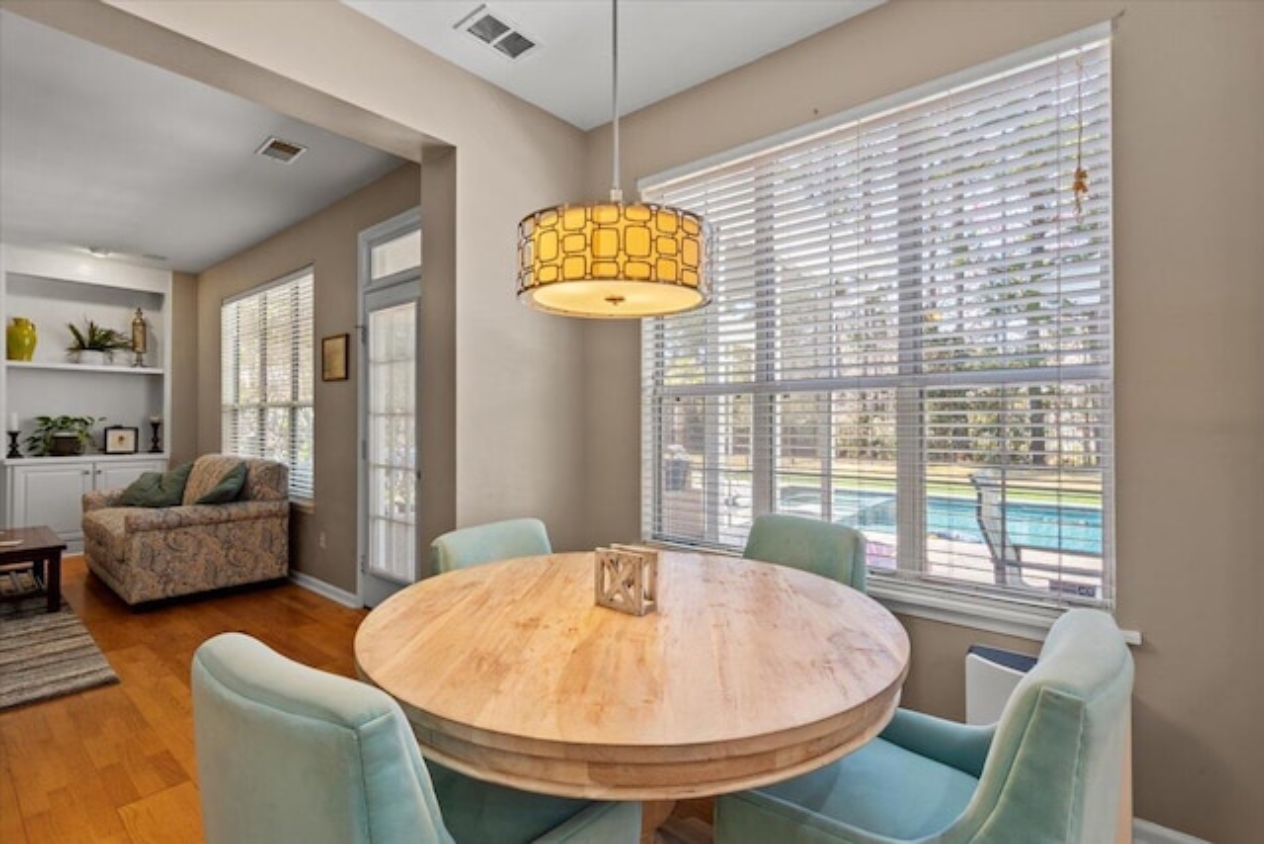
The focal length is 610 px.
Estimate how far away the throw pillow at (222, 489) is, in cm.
438.3
